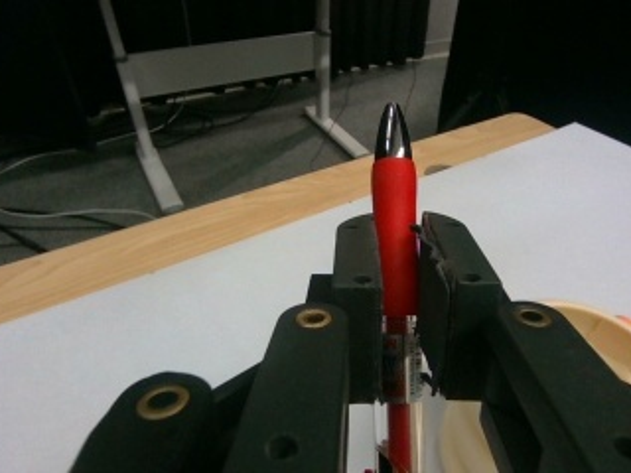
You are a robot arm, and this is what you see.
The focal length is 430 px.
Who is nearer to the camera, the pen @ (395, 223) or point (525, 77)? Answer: The pen @ (395, 223)
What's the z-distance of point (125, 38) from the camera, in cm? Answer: 166.3 centimeters
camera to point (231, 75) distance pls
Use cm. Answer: 170.7 centimeters
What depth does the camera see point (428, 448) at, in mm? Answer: 253 millimeters
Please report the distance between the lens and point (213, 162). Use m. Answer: 1.740 meters
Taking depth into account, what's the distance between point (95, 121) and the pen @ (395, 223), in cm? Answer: 223.4 centimeters
